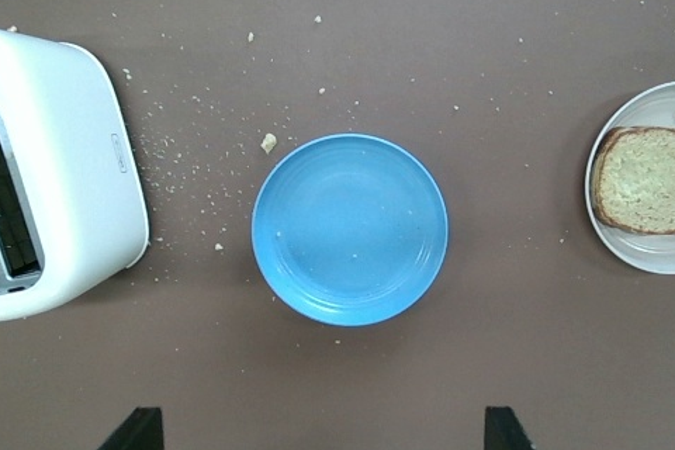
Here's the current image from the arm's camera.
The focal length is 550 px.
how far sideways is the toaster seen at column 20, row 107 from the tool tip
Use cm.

Roughly 23.6 centimeters left.

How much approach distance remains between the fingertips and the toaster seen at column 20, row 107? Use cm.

Roughly 23.7 centimeters ahead of the tips.

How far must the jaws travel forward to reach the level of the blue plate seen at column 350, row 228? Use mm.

About 405 millimeters, forward only.

